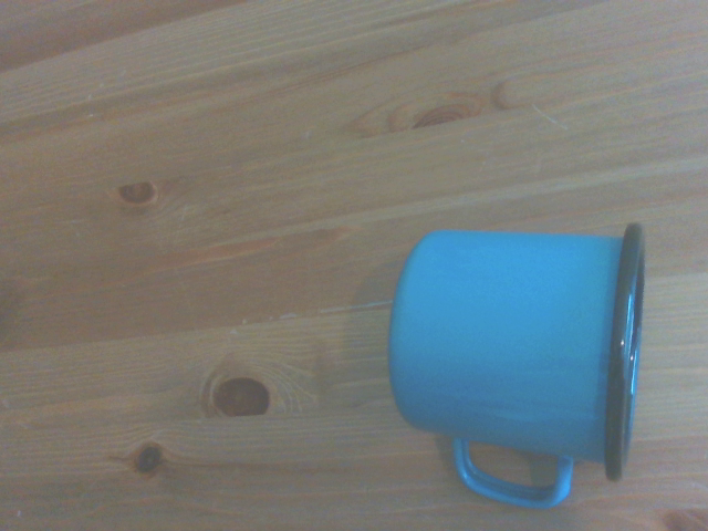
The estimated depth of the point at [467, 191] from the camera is 0.336 metres.
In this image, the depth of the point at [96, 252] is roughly 0.396 metres.
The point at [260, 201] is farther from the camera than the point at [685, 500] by 0.103 metres.
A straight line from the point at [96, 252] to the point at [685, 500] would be 0.326 metres long.
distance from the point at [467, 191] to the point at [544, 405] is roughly 0.138 metres
